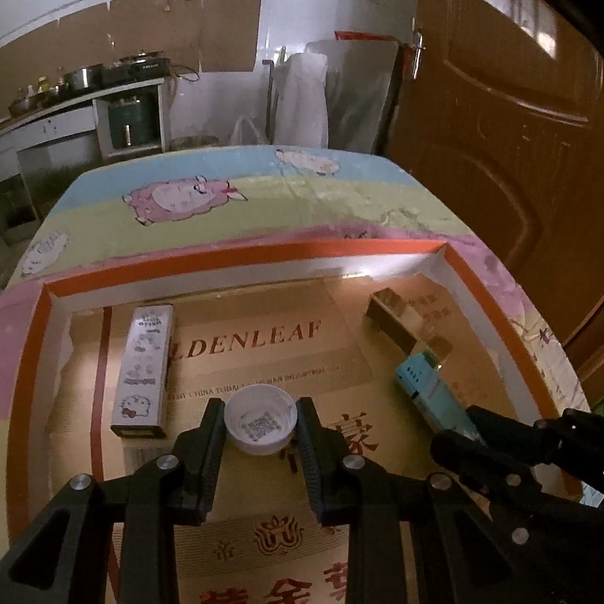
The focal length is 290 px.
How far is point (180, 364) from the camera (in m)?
0.154
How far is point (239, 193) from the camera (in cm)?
28.5
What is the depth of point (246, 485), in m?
0.117
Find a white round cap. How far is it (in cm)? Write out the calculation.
Position in the image: (260, 413)
Endpoints: (260, 384), (260, 455)
Apparent size = 455 − 384 = 71 px
True size ≈ 3.1 cm
Depth = focal length × true size / apparent size = 290 × 3.1 / 71 = 12.7 cm
